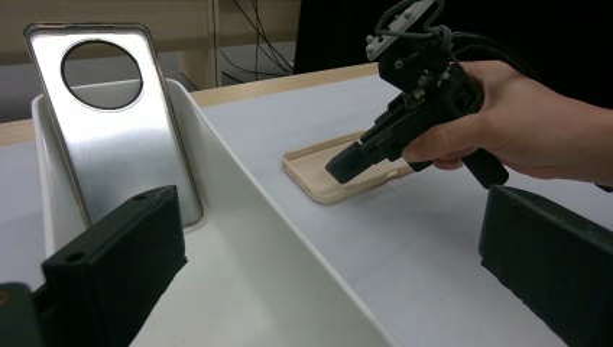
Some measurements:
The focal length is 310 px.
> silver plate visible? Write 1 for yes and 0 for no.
1
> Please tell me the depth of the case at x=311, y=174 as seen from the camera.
about 339 mm
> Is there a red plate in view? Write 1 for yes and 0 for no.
0
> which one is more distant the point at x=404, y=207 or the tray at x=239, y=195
the point at x=404, y=207
